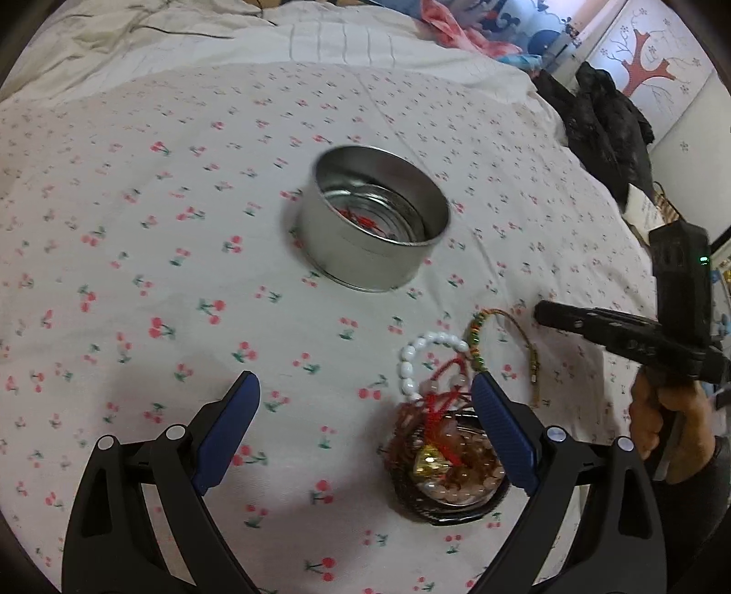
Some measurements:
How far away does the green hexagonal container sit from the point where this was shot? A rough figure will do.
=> Not in the image.
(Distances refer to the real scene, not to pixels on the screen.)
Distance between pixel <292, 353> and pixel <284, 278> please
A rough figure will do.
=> 2 in.
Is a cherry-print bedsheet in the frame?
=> Yes.
